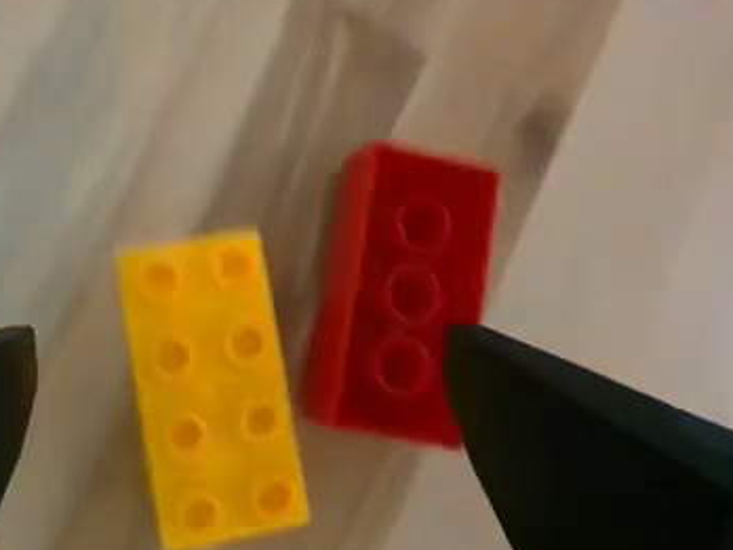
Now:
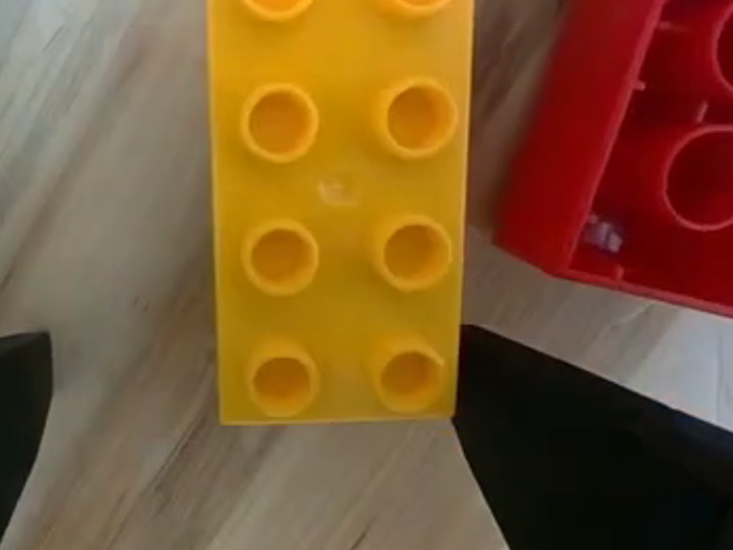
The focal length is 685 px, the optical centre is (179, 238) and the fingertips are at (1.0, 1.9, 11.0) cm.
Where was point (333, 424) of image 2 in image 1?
[231, 542]
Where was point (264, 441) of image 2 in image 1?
out of view
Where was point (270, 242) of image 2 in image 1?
[180, 427]
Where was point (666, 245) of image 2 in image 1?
[384, 405]
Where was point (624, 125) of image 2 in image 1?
[351, 334]
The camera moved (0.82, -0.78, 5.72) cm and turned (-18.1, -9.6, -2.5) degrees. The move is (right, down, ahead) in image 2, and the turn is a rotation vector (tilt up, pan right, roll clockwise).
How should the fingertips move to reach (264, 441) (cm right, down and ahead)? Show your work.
Same point in image 1: out of view, so can't triangulate
Depth ~ 10.8 cm
Right of the camera = (x - centre x) * depth / focal length = (264 - 179) * 10.8 / 685 = 1.3 cm
Down from the camera = (y - centre y) * depth / focal length = (441 - 238) * 10.8 / 685 = 3.2 cm
From the fingertips = (right, down, depth) - fingertips = (1.3, 3.2, 10.8) - (1.0, 1.9, 11.0) = (0.3, 1.3, -0.2) cm
Between the fingers? maybe
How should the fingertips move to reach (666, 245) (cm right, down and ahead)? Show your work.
Same point in image 1: (384, 405)
Lens distortion: small
Corrected for the turn = (384, 405) rotated by (18.1, 9.6, 2.5) degrees = (506, 200)
Shift in x = 506 - 666 = -160 px
Pixels from centre = 506 - 179 = 327 px
Depth = (focal length * move right - pixels from centre * move ahead) / shift = (685 * 0.82 - 327 * 5.72) / (-160) = (561.7 - 1870.44) / (-160) = -1308.74 / (-160) = 8.2 cm
Right of the camera = (x - centre x) * depth / focal length = (666 - 179) * 8.2 / 685 = 5.8 cm
Down from the camera = (y - centre y) * depth / focal length = (245 - 238) * 8.2 / 685 = 0.1 cm
From the fingertips = (right, down, depth) - fingertips = (5.8, 0.1, 8.2) - (1.0, 1.9, 11.0) = (4.8, -1.8, -2.8) cm
Between the fingers? no
